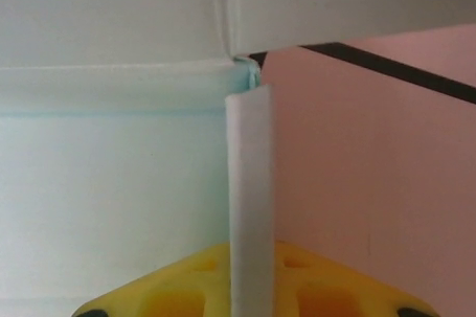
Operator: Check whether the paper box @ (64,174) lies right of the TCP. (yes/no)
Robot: No.
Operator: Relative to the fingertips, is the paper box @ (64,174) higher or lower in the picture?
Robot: Higher.
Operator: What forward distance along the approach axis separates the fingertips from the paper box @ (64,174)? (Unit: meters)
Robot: About 0.012m.
